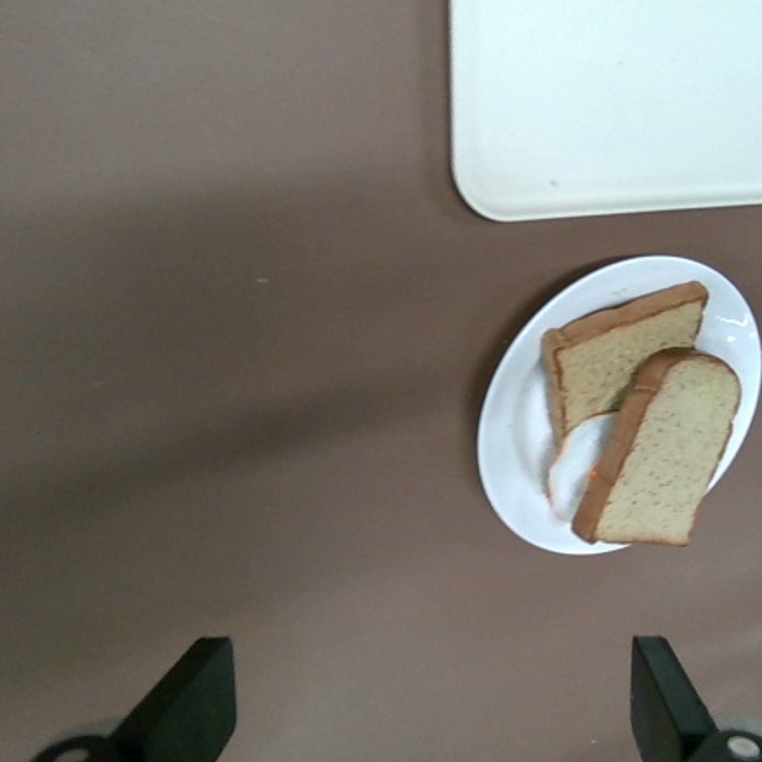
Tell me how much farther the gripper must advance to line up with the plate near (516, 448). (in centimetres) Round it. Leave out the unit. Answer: 29
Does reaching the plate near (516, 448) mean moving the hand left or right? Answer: right
